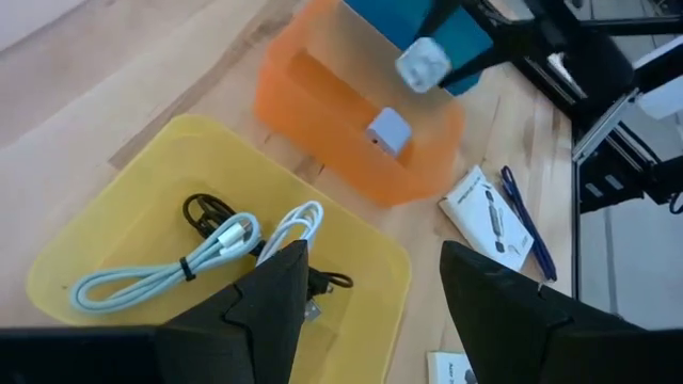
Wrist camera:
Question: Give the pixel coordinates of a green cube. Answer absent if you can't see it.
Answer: absent

